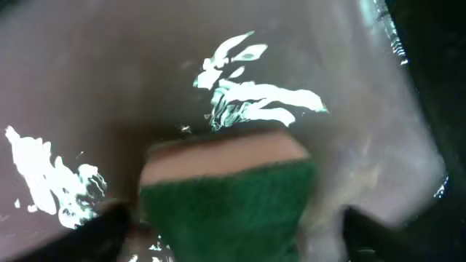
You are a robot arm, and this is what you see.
From fingertips to the green-and-tan sponge at (226, 193), what's the distance?
3 cm
